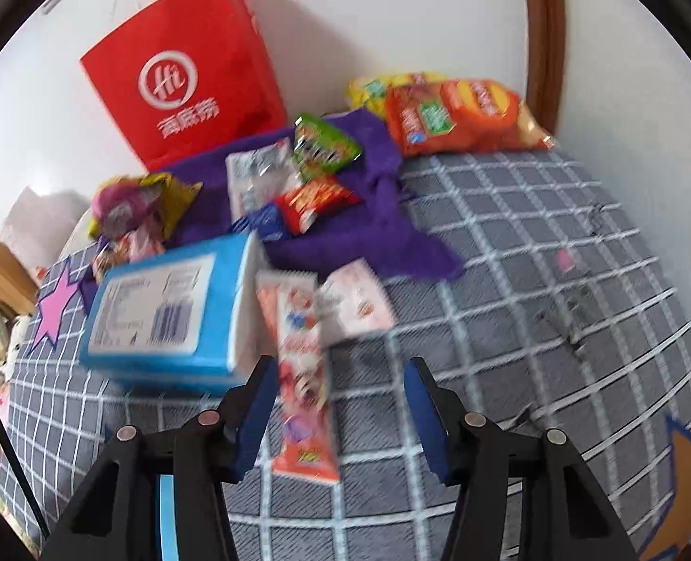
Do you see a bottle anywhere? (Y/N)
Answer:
N
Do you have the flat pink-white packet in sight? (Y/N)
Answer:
Y
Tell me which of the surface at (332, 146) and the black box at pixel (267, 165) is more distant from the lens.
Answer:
Not in this picture
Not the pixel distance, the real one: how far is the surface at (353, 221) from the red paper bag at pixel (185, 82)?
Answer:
Roughly 28.5 centimetres
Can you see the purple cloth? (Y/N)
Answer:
Y
